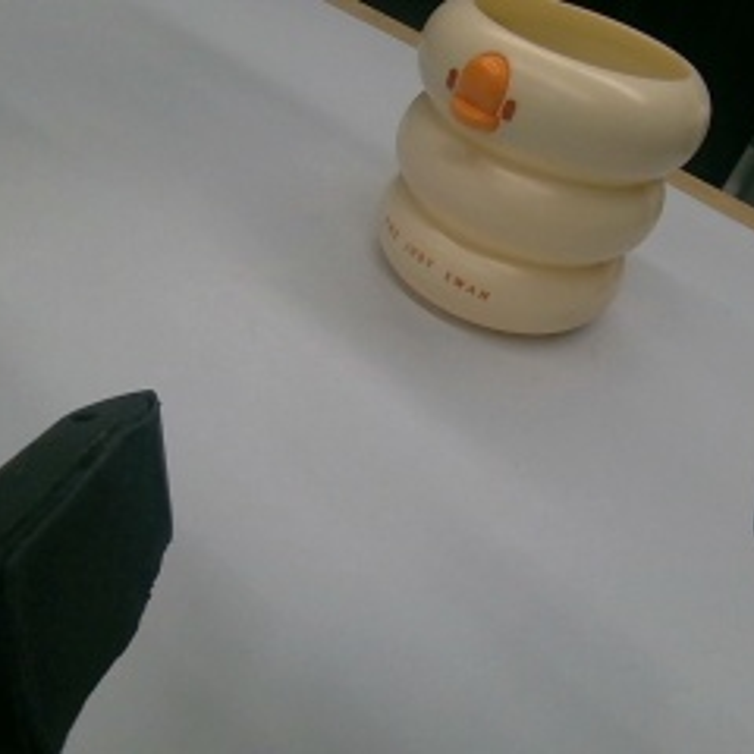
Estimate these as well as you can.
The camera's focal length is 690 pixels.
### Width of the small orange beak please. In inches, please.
about 0.7 inches

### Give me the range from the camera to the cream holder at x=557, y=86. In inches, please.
about 7.9 inches

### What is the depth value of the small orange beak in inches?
about 8.1 inches

